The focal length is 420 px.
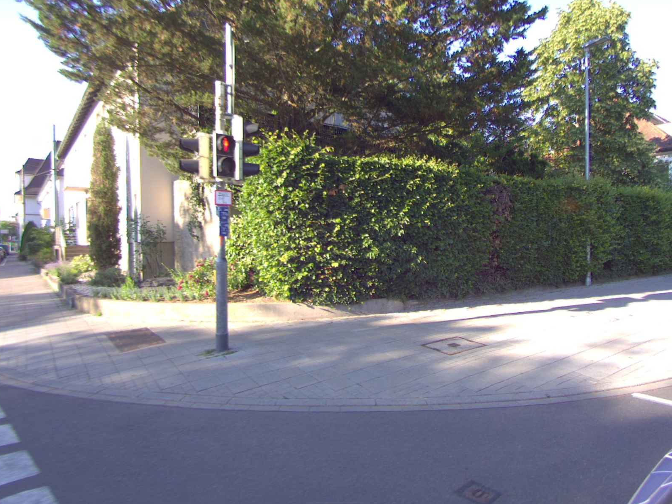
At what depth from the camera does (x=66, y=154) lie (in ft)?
95.0

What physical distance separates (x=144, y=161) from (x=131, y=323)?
22.4 ft

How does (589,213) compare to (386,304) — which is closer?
(386,304)

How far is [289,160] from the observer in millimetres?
7200

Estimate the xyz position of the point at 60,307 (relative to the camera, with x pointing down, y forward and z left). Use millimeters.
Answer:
(1198, 9485, 6145)

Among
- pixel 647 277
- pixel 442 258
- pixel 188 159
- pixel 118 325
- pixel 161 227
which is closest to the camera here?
pixel 188 159

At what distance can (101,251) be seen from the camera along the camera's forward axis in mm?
13174

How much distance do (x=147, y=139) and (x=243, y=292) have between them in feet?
11.6

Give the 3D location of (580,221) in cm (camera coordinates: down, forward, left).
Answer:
(-85, 1187, -696)

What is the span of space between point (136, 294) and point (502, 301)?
7595mm

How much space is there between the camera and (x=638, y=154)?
18.4 m

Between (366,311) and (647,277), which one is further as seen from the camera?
(647,277)

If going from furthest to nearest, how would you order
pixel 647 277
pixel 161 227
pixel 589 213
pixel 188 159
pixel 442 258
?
pixel 647 277 > pixel 161 227 > pixel 589 213 > pixel 442 258 > pixel 188 159

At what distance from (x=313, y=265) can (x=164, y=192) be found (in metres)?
7.56

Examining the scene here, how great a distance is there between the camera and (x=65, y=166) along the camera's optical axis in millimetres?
28978

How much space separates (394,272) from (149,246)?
293 inches

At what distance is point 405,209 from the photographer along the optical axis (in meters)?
7.94

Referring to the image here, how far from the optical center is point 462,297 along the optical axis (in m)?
9.45

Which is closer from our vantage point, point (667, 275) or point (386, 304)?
point (386, 304)

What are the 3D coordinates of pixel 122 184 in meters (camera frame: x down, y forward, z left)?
(-2.23, 14.49, 7.33)

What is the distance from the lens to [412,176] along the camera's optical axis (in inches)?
315

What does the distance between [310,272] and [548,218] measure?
6913mm

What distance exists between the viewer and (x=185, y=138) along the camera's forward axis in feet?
17.6
